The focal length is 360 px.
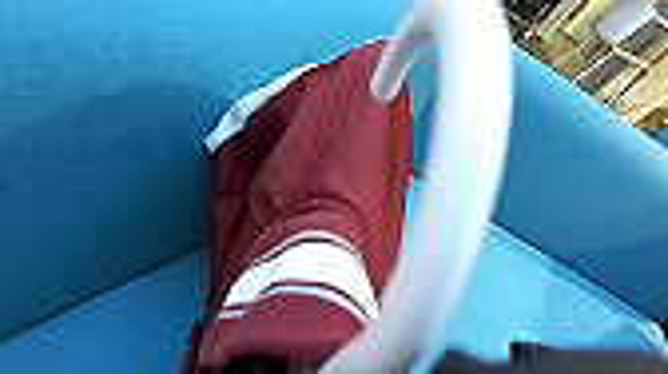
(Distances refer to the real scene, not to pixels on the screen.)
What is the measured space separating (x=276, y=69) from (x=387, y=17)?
0.683ft

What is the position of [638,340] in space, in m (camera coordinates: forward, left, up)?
(0.838, -0.732, -0.340)

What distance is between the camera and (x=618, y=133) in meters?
0.729

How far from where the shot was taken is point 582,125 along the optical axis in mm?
718

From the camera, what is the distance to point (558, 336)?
0.717 metres

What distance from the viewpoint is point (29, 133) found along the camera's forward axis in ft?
0.890

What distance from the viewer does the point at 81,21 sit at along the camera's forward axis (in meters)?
0.259

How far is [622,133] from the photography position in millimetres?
731

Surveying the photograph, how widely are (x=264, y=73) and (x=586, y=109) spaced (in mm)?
678

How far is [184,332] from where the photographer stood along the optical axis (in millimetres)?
418

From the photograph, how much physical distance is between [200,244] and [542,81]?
2.320ft

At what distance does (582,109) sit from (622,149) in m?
0.119

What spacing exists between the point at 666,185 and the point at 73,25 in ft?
3.337

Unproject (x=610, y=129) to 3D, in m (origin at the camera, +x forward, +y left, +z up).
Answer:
(0.726, -0.576, 0.139)

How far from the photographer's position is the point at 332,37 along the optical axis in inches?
17.93

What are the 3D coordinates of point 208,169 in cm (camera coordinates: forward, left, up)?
(42.4, 14.3, 3.3)

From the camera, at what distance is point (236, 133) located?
377 millimetres
